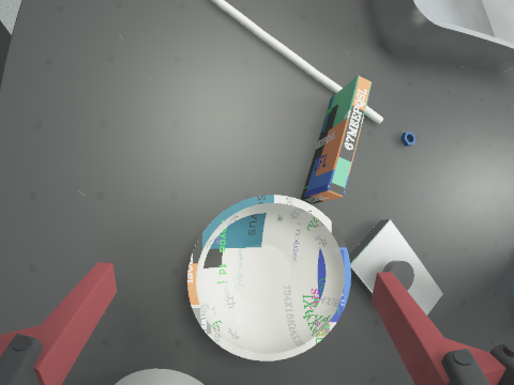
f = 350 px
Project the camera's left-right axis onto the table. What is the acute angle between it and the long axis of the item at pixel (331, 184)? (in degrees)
71
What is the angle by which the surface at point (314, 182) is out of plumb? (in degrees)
0
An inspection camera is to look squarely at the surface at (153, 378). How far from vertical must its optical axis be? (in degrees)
84
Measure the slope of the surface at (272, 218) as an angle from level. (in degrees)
42
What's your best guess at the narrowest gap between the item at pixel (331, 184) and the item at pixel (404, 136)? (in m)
0.051
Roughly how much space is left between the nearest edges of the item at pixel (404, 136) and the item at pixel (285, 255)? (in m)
0.095
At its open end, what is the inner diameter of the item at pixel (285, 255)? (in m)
0.081
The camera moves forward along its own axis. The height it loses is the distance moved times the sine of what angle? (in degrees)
76
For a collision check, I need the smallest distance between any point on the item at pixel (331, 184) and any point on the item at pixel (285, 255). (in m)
0.008
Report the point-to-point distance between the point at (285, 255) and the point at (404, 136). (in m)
0.121
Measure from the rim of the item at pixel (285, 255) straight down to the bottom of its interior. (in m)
0.027
